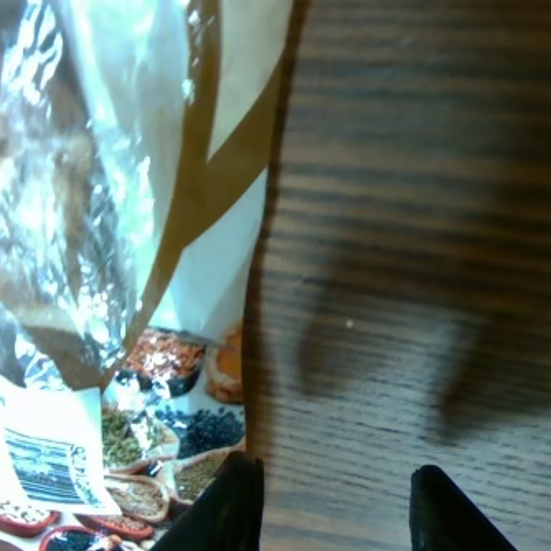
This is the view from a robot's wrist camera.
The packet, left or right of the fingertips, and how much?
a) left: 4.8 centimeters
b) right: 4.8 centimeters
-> a)
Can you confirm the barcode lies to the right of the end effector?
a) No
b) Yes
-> a)
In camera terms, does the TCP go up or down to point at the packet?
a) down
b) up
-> b)
